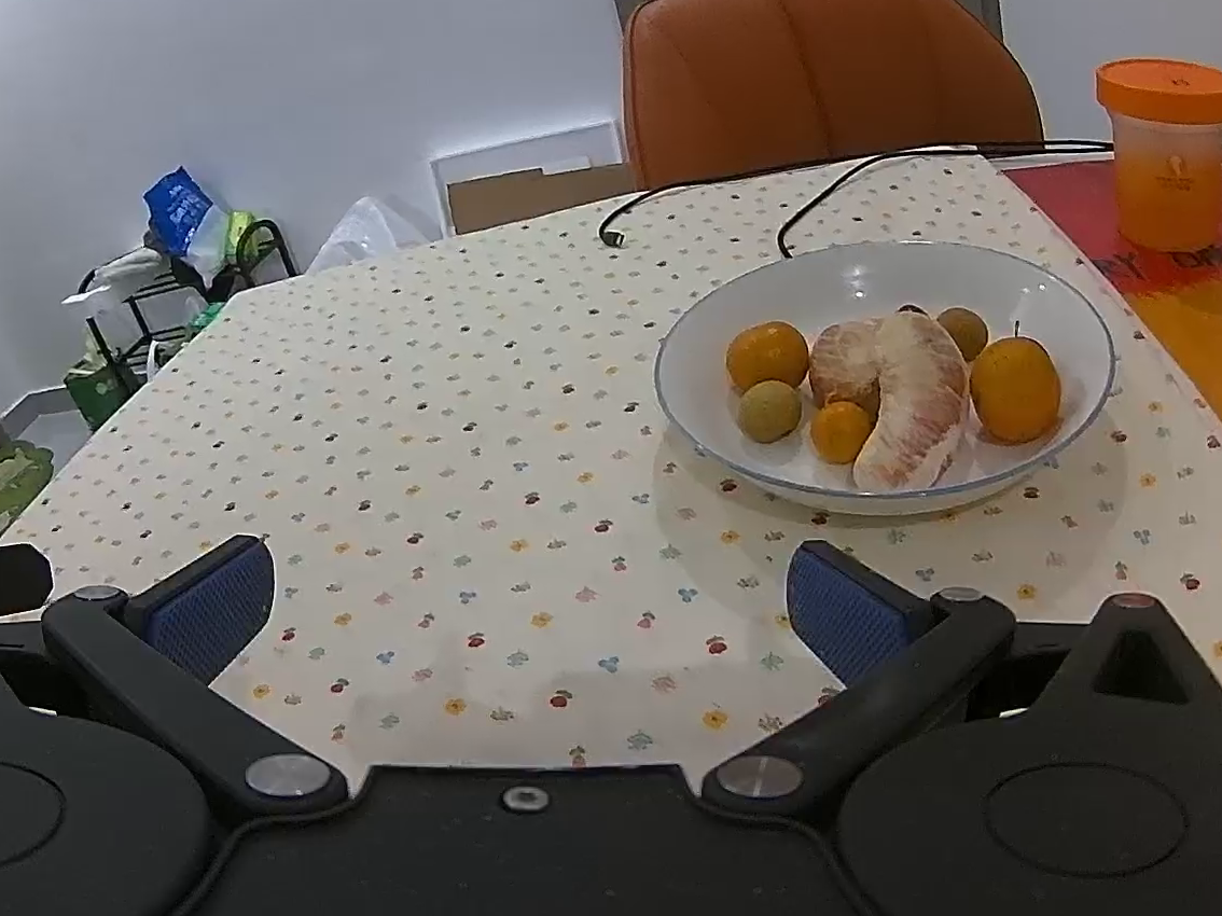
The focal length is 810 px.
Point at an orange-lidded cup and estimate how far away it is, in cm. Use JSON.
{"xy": [1170, 109], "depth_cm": 33.7}
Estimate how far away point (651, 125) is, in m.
0.710
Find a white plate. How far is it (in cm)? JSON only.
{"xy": [853, 279], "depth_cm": 40.3}
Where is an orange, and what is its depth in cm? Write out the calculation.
Pixel: (769, 352)
Endpoints: (725, 360), (807, 351)
Size in the image = √((807 - 725)² + (360 - 351)²) = 82 px
True size ≈ 3.8 cm
Distance = focal length × true size / size in the image = 810 × 3.8 / 82 = 37.5 cm
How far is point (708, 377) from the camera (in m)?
0.372
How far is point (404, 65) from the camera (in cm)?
181.3
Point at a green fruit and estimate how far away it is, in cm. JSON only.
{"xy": [769, 411], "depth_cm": 33.3}
